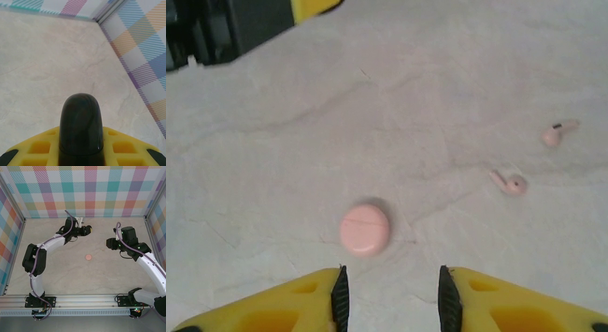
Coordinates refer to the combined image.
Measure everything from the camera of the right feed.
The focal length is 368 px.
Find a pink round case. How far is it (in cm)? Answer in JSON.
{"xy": [365, 229], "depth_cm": 33.9}
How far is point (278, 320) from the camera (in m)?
0.069
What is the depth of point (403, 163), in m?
0.371
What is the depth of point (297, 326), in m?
0.063
